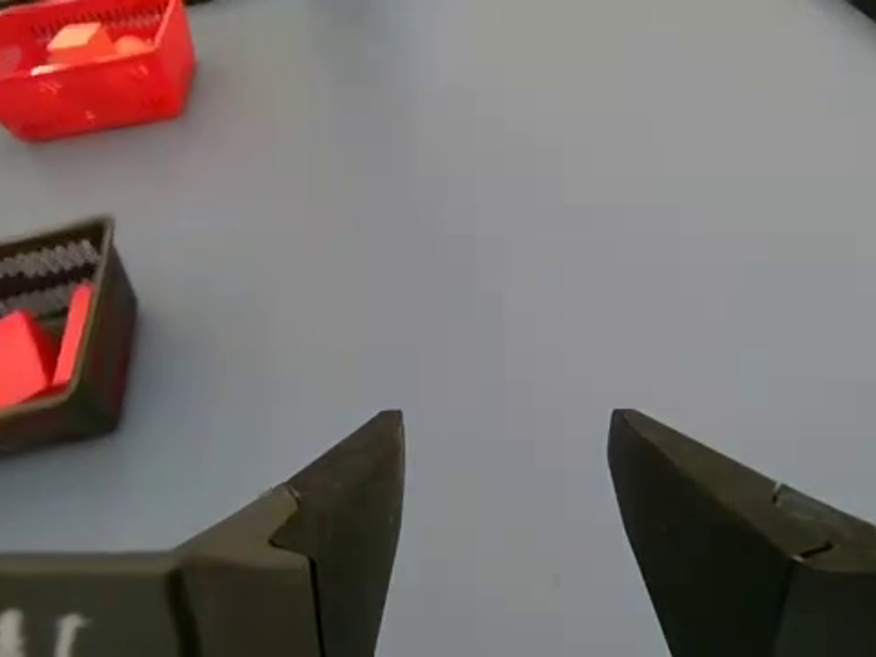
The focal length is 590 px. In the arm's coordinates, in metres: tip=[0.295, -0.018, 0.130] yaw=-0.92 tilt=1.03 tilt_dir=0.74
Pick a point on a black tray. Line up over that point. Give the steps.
Black tray: at (83, 393)
Where the gripper would land: (528, 607)
Gap right in the image ≈ -0.183 m
Gap up in the image ≈ 0.082 m
Image right, in the arm's axes = (cos(yaw), sin(yaw)) = (cos(-0.92), sin(-0.92)) = (0.606, -0.796)
Image up, in the arm's axes = (-sin(yaw), cos(yaw)) = (0.796, 0.606)
Move = gap right × image right + gap up × image up = -0.183 × (0.606, -0.796) + 0.082 × (0.796, 0.606) = (-0.046, 0.195) m
Target = tip + move = (0.295, -0.018) + (-0.046, 0.195) = (0.249, 0.177) m
Length of the move = √((-0.046)² + 0.195²) = 0.200 m
Lined up before the move (within 0.02 m)? 0.200 ≥ 0.02, so no
